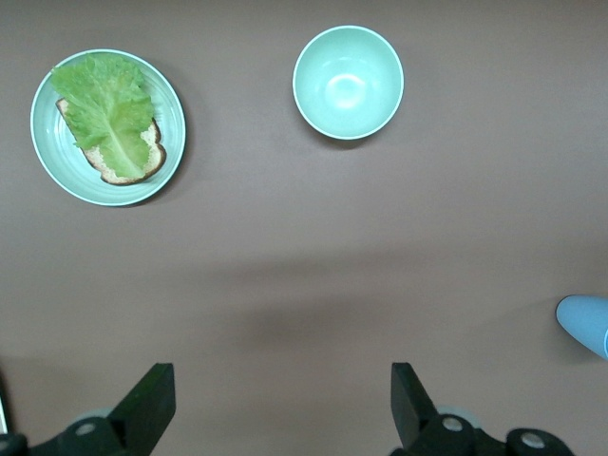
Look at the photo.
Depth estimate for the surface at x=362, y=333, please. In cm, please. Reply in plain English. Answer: The z-distance from the camera to the surface at x=362, y=333 is 54.3 cm.
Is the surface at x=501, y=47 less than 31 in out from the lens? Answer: Yes
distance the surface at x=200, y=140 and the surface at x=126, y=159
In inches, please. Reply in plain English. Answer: From the surface at x=200, y=140 to the surface at x=126, y=159 it is 3.9 in.
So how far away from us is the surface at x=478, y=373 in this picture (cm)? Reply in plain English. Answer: The surface at x=478, y=373 appears at a camera distance of 55.4 cm.
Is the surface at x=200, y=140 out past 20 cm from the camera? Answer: Yes
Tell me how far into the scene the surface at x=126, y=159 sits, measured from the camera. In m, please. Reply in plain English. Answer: From the lens, the surface at x=126, y=159 is about 0.471 m away.
